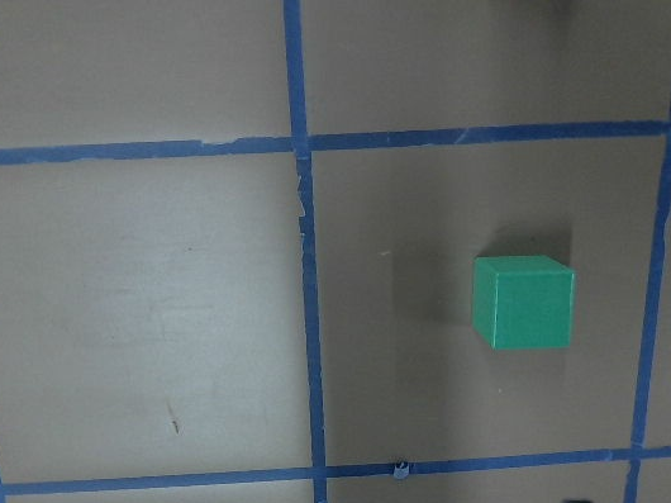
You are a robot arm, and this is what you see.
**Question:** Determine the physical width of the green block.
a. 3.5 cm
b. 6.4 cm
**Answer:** b. 6.4 cm

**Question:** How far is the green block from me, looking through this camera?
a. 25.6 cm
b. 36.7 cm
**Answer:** b. 36.7 cm

